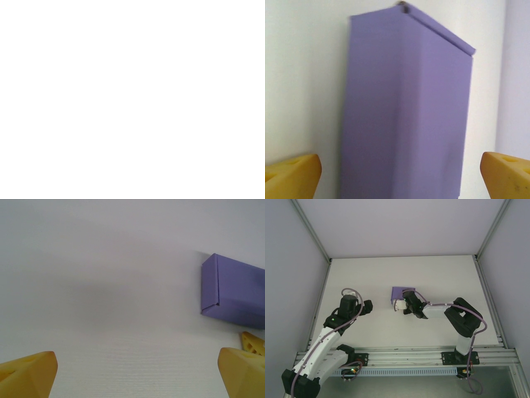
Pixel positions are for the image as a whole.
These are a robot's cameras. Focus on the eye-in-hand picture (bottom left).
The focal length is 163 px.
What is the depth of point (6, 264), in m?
0.239
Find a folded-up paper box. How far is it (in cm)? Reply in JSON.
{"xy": [236, 292], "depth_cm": 26.0}
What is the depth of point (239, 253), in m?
0.378
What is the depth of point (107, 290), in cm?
26.6
